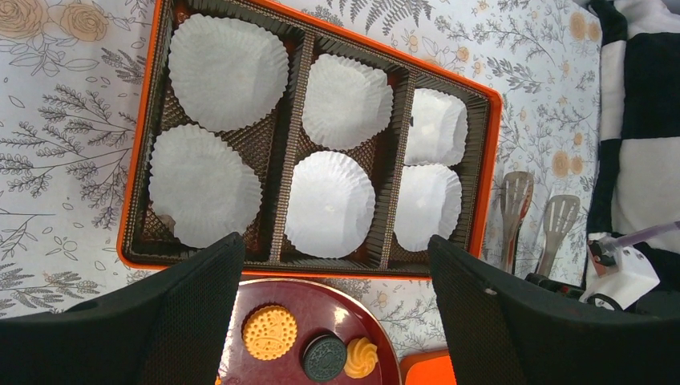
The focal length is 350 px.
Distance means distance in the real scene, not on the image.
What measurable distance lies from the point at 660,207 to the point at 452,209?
0.323 metres

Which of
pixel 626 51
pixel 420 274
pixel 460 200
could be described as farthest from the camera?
pixel 626 51

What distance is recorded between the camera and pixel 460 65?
0.406 metres

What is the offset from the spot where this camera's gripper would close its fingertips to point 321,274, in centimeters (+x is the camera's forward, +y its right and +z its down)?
(12.9, -1.4, 4.5)

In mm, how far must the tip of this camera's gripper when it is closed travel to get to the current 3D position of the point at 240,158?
157

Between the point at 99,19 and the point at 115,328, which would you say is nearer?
the point at 115,328

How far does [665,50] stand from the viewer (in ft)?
1.536

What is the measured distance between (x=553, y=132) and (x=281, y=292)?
1.430 ft

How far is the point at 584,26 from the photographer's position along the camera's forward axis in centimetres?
50.7

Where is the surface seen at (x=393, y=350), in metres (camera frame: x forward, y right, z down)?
(0.355, 0.053, 0.160)

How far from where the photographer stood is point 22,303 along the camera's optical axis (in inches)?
9.50

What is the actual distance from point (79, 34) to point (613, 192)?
0.685 m

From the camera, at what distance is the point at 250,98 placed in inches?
11.05

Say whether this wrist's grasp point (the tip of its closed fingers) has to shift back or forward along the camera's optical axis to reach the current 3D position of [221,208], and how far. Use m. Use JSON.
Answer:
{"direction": "forward", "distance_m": 0.130}

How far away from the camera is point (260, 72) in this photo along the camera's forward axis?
283mm

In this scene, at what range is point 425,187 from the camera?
14.75 inches

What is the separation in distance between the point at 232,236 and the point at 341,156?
196 millimetres

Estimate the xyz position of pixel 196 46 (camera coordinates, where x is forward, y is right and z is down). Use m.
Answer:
(0.264, -0.112, -0.116)

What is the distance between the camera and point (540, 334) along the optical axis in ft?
0.214

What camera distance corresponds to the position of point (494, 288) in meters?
0.087

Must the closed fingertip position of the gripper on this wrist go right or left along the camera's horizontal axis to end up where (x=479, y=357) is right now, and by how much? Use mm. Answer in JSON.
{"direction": "right", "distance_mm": 40}

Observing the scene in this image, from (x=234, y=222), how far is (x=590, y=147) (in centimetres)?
54.6

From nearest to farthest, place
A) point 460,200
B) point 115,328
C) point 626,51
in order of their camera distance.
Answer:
point 115,328
point 460,200
point 626,51

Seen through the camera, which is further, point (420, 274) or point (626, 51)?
point (626, 51)

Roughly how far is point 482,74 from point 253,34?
0.284m

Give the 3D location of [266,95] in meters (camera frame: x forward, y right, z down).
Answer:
(0.286, -0.062, -0.083)

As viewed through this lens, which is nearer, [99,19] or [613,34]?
[99,19]
